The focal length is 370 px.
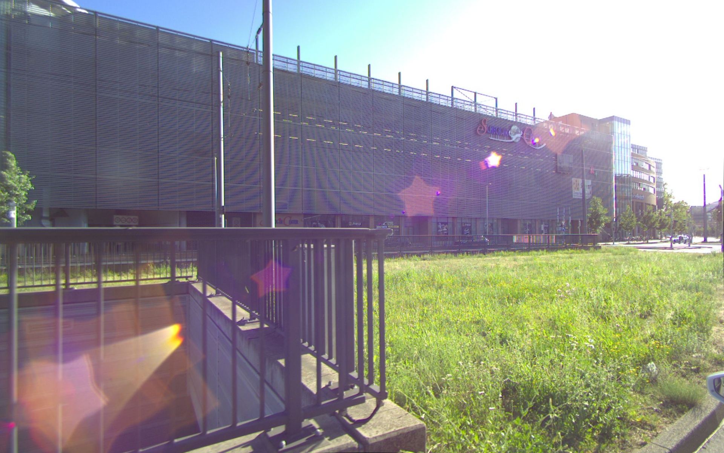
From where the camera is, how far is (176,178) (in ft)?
132

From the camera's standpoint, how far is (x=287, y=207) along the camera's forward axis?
152 ft

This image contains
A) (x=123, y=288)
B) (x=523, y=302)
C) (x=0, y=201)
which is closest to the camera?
(x=523, y=302)

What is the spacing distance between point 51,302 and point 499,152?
69.6m

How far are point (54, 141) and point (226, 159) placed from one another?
15.5 metres

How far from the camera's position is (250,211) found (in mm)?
46124

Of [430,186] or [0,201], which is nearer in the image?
[0,201]

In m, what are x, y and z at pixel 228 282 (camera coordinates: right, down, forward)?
(-1.94, 0.73, 5.30)

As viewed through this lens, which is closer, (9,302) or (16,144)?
(9,302)

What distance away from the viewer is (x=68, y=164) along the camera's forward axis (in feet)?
117

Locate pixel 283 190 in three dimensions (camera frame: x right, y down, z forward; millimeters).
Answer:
(-10207, -4614, 46455)

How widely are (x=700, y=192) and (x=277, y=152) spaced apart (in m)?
70.4

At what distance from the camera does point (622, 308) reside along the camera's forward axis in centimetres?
596

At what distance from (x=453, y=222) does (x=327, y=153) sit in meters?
24.3

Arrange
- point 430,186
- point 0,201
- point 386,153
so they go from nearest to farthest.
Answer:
point 0,201
point 386,153
point 430,186

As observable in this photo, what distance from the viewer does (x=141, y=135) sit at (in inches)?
1559

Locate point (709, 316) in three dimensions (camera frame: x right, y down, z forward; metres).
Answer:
(5.69, 1.38, 6.12)

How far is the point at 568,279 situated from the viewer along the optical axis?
9.54m

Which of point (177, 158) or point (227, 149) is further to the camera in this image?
point (227, 149)

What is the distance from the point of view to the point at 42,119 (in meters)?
36.6

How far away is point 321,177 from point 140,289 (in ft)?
137

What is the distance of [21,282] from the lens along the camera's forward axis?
34.9ft

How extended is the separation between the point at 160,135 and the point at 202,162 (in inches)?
190
